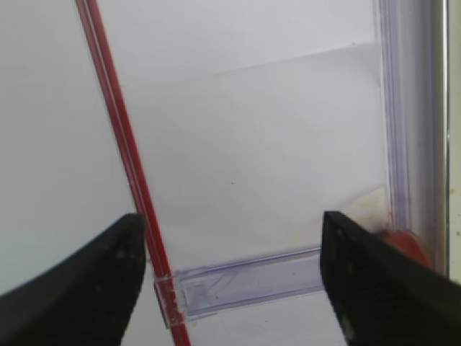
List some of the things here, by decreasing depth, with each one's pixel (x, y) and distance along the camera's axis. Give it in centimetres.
1. white paper: [241, 163]; 22.3 cm
2. red round object: [406, 242]; 21.7 cm
3. clear plastic box: [408, 44]; 20.7 cm
4. red strip: [93, 26]; 19.5 cm

